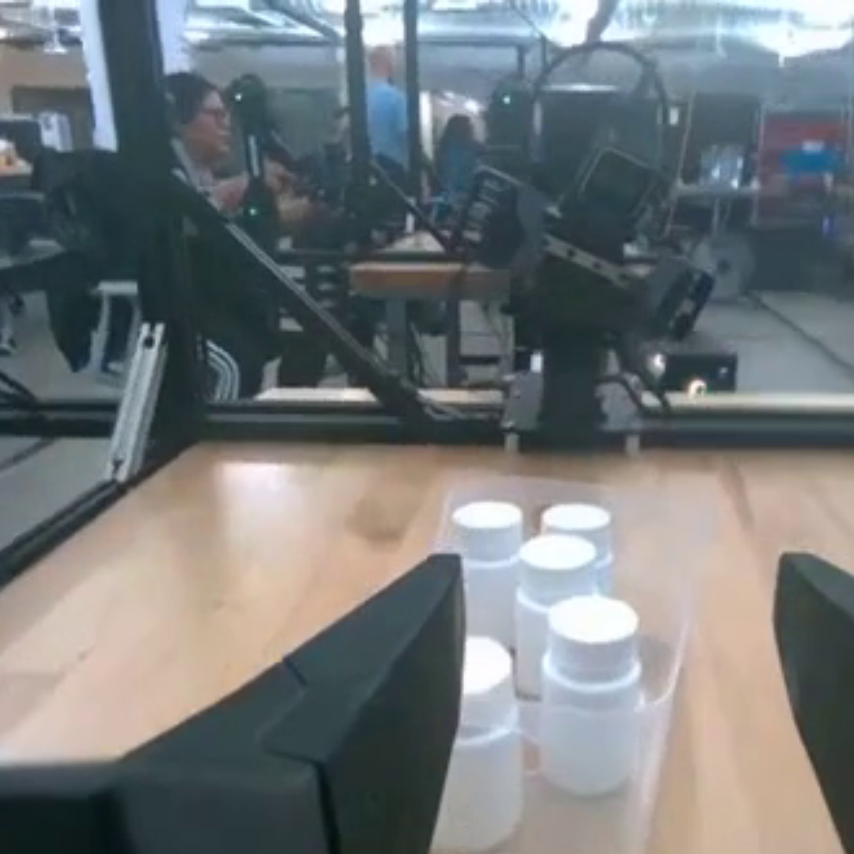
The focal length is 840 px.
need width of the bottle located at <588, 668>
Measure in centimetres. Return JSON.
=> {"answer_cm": 3.9}
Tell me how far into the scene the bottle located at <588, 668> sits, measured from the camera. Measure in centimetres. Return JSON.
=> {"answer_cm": 32.0}
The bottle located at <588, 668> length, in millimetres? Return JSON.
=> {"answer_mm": 79}
